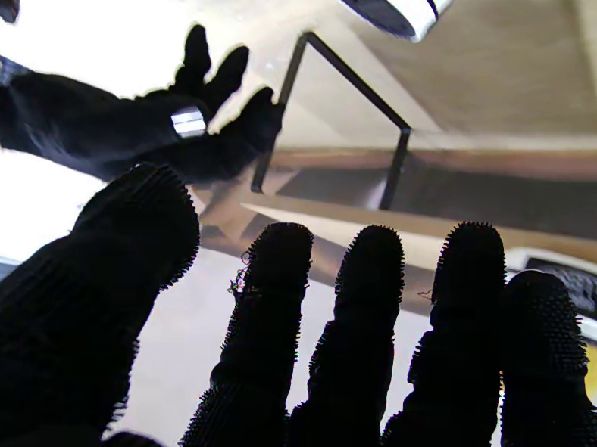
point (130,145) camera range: 222 millimetres.
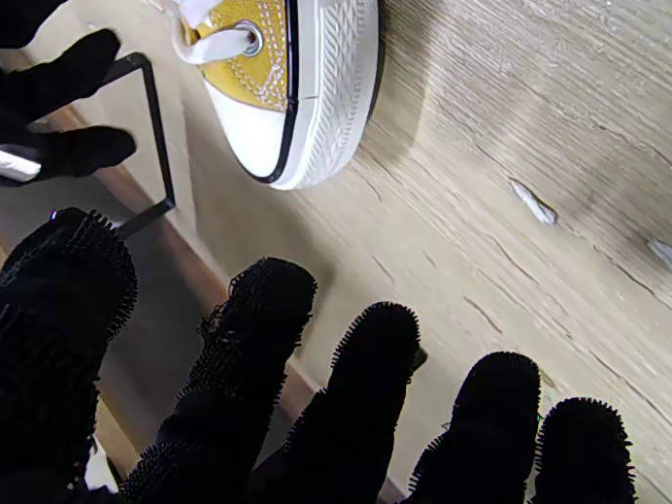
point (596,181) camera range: 163 millimetres.
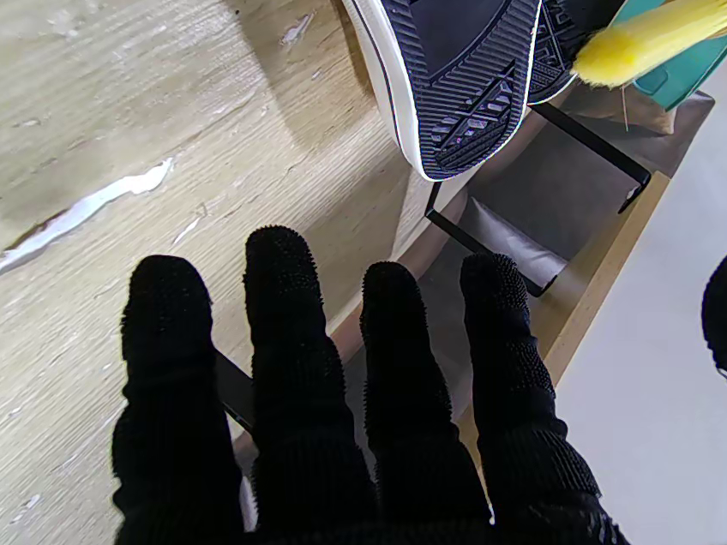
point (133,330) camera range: 105 millimetres.
